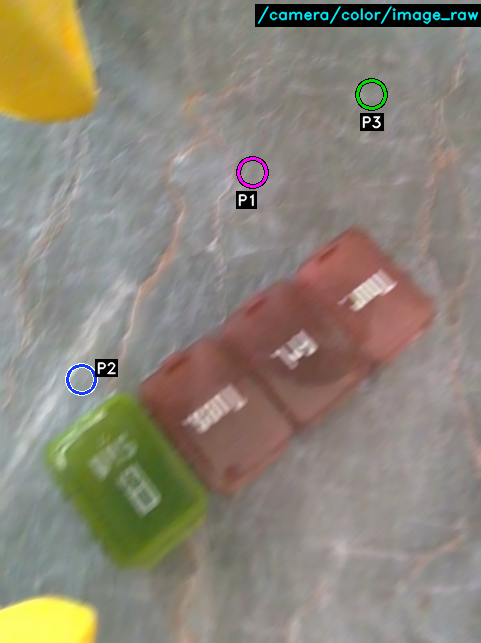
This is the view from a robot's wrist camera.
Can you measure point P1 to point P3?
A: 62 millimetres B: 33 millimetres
A

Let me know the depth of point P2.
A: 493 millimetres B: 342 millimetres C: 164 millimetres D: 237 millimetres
C

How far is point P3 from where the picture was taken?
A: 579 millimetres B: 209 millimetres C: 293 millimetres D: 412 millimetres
B

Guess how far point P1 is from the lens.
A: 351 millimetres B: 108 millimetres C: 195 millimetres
C

